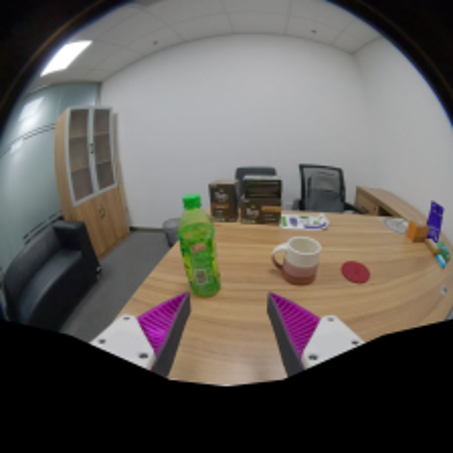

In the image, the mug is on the right.
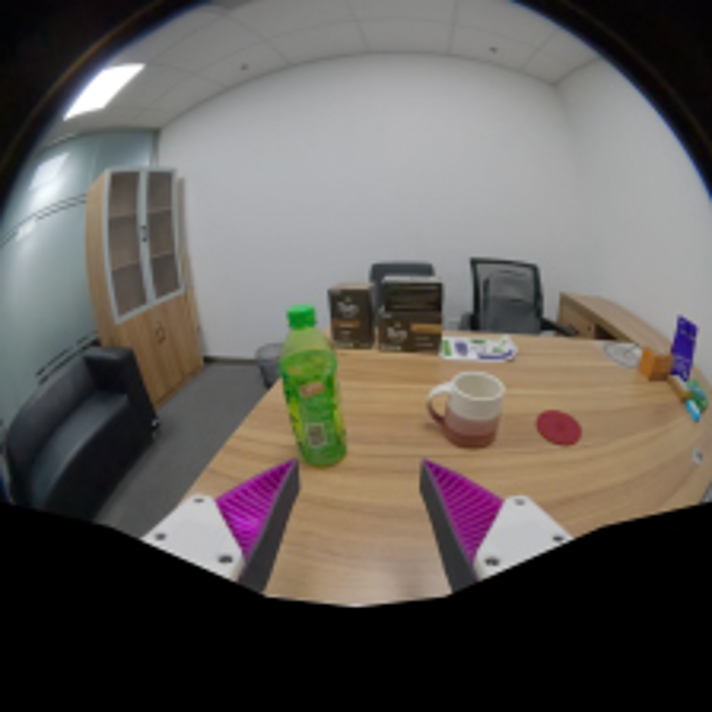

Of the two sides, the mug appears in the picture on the right.
